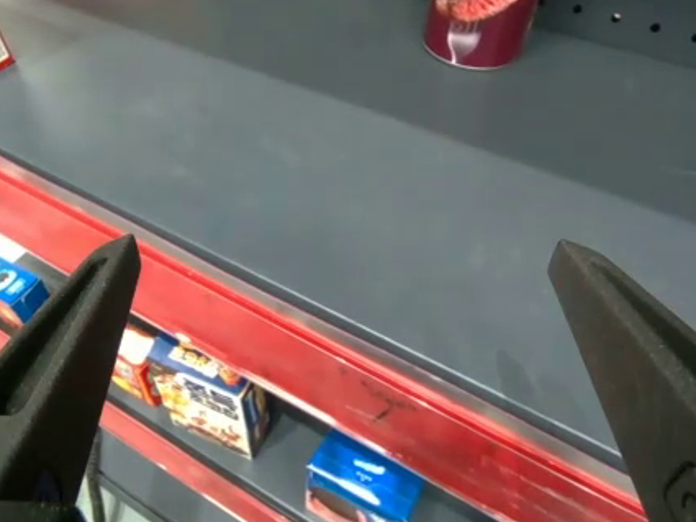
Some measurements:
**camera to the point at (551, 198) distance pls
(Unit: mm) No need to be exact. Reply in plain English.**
Depth: 318 mm.

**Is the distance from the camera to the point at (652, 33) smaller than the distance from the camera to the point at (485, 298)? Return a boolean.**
False

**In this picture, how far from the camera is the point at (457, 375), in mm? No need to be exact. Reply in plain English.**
241 mm, roughly.

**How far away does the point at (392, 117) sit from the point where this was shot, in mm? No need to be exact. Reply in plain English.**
The camera is 348 mm from the point at (392, 117).

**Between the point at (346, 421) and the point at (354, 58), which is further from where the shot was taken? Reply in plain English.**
The point at (354, 58) is more distant.

